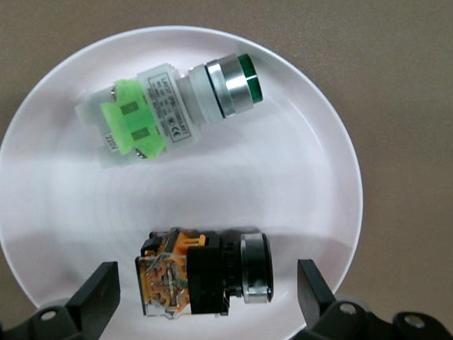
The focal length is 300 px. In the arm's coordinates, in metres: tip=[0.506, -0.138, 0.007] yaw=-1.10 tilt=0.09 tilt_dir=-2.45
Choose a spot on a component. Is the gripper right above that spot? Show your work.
Component: at (190, 269)
Spot straight below the gripper: (207, 265)
Offset right in the image ≈ -0.008 m
Offset up in the image ≈ 0.007 m
Image right, in the arm's axes = (cos(yaw), sin(yaw)) = (cos(-1.10), sin(-1.10)) = (0.454, -0.891)
Image up, in the arm's axes = (-sin(yaw), cos(yaw)) = (0.891, 0.454)
Move = offset right × image right + offset up × image up = -0.008 × (0.454, -0.891) + 0.007 × (0.891, 0.454) = (0.003, 0.010) m
Target = tip + move = (0.506, -0.138) + (0.003, 0.010) = (0.509, -0.128) m
Length of the move = √(0.003² + 0.010²) = 0.010 m
Lined up (within 0.02 m)? 0.010 < 0.02, so yes
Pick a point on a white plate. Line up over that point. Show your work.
White plate: at (274, 169)
Spot straight below the gripper: (207, 265)
Offset right in the image ≈ 0.038 m
Offset up in the image ≈ 0.050 m
Image right, in the arm's axes = (cos(yaw), sin(yaw)) = (cos(-1.10), sin(-1.10)) = (0.454, -0.891)
Image up, in the arm's axes = (-sin(yaw), cos(yaw)) = (0.891, 0.454)
Move = offset right × image right + offset up × image up = 0.038 × (0.454, -0.891) + 0.050 × (0.891, 0.454) = (0.062, -0.011) m
Target = tip + move = (0.506, -0.138) + (0.062, -0.011) = (0.568, -0.149) m
Length of the move = √(0.062² + (-0.011)²) = 0.063 m
Lined up to begin with (within 0.02 m)? 0.063 ≥ 0.02, so no
